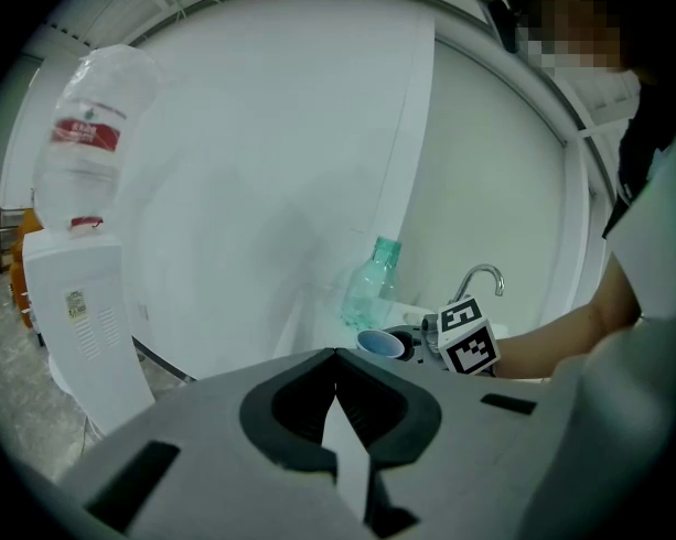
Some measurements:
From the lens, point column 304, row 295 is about 47.5 cm away.
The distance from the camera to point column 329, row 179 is 47.6 cm.
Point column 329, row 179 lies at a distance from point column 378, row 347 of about 47.5 cm.
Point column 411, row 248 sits 65.8 cm from the camera.
